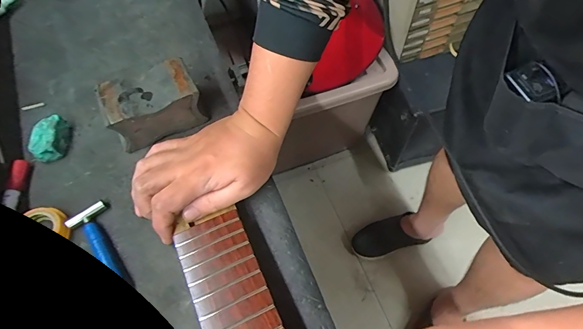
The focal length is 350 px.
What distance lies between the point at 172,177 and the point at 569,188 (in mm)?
474

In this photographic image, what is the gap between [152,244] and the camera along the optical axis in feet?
1.215

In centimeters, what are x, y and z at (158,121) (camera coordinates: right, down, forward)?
(-15.3, -4.9, 40.5)

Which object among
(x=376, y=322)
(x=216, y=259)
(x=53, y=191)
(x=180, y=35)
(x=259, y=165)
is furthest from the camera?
(x=376, y=322)

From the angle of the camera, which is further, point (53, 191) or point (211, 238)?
point (53, 191)

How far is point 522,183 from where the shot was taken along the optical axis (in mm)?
479

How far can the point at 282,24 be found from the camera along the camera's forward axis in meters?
0.329

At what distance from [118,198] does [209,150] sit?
5.01 inches

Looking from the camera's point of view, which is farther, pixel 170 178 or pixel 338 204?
pixel 338 204

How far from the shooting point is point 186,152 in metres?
0.372

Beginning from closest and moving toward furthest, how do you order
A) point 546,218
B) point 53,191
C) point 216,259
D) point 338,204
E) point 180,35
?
point 216,259 < point 53,191 < point 546,218 < point 180,35 < point 338,204

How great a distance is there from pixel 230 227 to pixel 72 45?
0.389m

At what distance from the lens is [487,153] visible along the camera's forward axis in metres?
0.503

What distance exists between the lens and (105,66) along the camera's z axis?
49.7 cm

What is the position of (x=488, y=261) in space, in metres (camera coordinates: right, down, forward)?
(0.415, 0.204, 0.742)

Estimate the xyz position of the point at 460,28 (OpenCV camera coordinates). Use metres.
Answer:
(0.489, -0.394, 1.023)

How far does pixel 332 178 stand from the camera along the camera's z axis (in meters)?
1.266

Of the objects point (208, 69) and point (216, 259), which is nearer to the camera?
point (216, 259)

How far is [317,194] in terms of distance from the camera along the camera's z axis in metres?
1.237

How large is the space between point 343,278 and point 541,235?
0.638 metres

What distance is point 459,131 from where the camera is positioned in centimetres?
53.3

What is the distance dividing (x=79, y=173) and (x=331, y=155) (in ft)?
3.197

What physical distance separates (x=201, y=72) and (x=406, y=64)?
75.7cm
